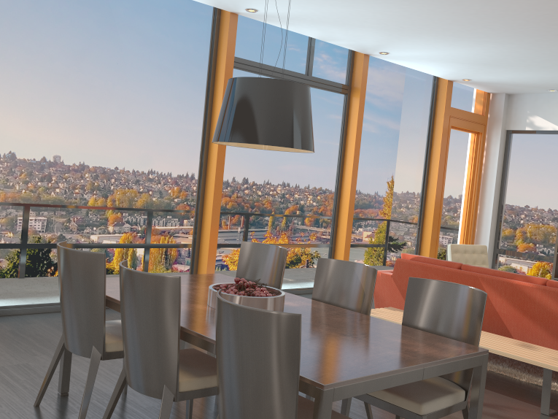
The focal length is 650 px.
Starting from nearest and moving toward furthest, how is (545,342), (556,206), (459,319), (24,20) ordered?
(459,319) → (545,342) → (24,20) → (556,206)

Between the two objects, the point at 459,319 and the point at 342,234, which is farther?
the point at 342,234

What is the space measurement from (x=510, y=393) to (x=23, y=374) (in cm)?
348

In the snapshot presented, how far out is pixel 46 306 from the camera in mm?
5994

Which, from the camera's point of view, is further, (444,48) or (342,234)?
(342,234)

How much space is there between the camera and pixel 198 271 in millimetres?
7086

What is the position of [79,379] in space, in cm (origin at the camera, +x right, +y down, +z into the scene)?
(-131, 112, 425)

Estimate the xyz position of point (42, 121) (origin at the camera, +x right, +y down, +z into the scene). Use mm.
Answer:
(-2126, -791, 5802)

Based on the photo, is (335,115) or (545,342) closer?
(545,342)

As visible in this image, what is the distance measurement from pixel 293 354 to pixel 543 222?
8.78m

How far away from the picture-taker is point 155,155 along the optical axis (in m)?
6.63

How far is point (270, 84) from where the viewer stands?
10.8ft

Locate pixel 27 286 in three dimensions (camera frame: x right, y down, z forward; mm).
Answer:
(-2284, 698, 5860)

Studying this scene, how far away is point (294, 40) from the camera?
7.78 metres

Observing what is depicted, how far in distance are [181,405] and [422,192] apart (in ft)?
21.9

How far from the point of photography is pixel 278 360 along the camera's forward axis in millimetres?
2333

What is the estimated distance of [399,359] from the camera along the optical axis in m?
2.81

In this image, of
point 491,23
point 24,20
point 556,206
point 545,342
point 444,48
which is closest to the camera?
point 545,342

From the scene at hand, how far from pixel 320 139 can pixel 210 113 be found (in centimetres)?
178

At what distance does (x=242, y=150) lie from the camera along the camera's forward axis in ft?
24.3

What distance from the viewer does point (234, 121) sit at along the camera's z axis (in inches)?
131

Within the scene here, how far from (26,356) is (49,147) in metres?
2.05

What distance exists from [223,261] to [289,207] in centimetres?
117
